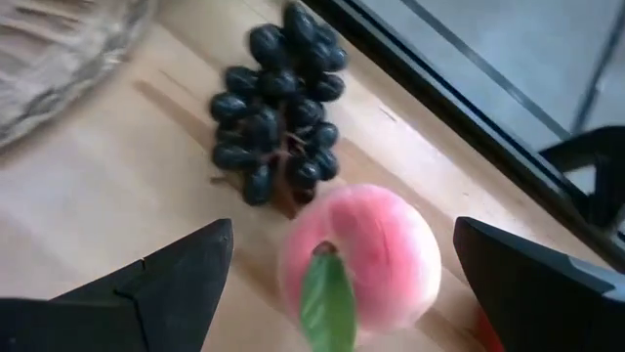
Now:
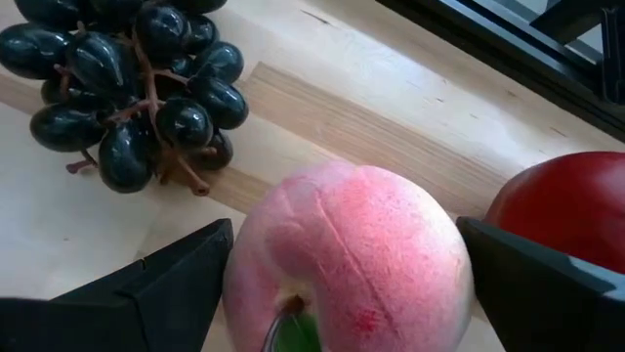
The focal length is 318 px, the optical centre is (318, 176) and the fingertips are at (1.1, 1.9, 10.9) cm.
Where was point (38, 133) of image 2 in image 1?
[214, 158]
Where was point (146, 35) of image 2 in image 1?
[293, 114]
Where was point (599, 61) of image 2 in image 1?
[590, 194]
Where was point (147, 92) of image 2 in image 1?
[280, 146]
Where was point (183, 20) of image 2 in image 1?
[316, 109]
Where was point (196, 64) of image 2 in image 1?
[311, 133]
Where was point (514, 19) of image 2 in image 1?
[526, 145]
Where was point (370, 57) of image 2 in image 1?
[419, 150]
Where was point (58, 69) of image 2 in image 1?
[240, 123]
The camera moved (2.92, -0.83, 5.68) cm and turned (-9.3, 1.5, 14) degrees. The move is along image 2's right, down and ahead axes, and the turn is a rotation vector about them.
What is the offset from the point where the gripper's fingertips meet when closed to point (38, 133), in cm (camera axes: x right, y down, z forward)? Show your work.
In image 1: (214, 158)
Lens distortion: small
Corrected for the turn = (214, 158) rotated by (9.3, -1.5, -14) degrees = (195, 133)
Parallax in x = 195 - 38 = 157 px
Pixels from centre = 195 - 318 = -123 px
Depth = (focal length * move right - pixels from centre * move ahead) / parallax = (318 * 2.92 - (-123) * 5.68) / 157 = (928.56 - (-698.64)) / 157 = 1627.2 / 157 = 10.4 cm
Right of the camera = (x - centre x) * depth / focal length = (38 - 318) * 10.4 / 318 = -9.2 cm
Down from the camera = (y - centre y) * depth / focal length = (133 - 176) * 10.4 / 318 = -1.4 cm
Offset = (right, down, depth) - fingertips = (-9.2, -1.4, 10.4) - (1.1, 1.9, 10.9) = (-10.3, -3.3, -0.5) cm
Between the fingers? no
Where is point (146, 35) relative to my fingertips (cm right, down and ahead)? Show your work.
In image 1: (293, 114)
Lens distortion: small
Corrected for the turn = (293, 114) rotated by (9.3, -1.5, -14) degrees = (262, 68)
Parallax in x = 262 - 146 = 116 px
Pixels from centre = 262 - 318 = -56 px
Depth = (focal length * move right - pixels from centre * move ahead) / parallax = (318 * 2.92 - (-56) * 5.68) / 116 = (928.56 - (-318.08)) / 116 = 1246.64 / 116 = 10.7 cm
Right of the camera = (x - centre x) * depth / focal length = (146 - 318) * 10.7 / 318 = -5.8 cm
Down from the camera = (y - centre y) * depth / focal length = (35 - 176) * 10.7 / 318 = -4.7 cm
Offset = (right, down, depth) - fingertips = (-5.8, -4.7, 10.7) - (1.1, 1.9, 10.9) = (-6.9, -6.6, -0.2) cm
Between the fingers? no
